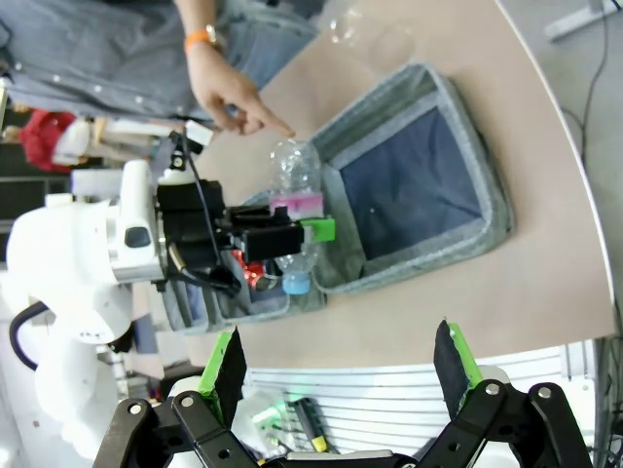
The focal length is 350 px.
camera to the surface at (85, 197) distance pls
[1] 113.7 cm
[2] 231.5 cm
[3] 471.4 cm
3
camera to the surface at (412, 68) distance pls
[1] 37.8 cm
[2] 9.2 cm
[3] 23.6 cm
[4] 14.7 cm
1
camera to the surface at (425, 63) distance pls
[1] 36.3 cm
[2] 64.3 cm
1
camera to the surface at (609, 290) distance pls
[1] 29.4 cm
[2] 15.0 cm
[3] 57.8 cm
1
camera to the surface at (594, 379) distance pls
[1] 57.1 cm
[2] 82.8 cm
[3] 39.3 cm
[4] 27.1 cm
3
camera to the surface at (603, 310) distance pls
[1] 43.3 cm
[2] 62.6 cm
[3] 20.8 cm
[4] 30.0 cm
4
